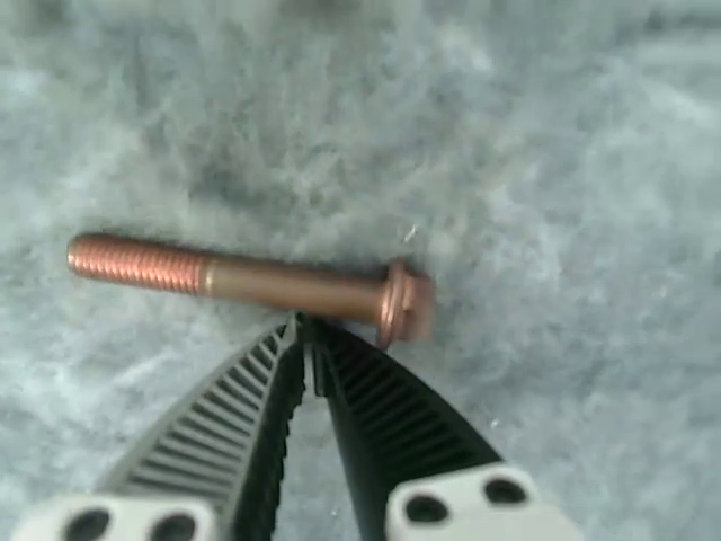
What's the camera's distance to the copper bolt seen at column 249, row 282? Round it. Depth: 4 in.
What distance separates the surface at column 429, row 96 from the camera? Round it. About 4 in.
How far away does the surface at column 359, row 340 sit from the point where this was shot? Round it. 5 in or so.
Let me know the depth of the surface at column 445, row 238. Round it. It's roughly 5 in from the lens.
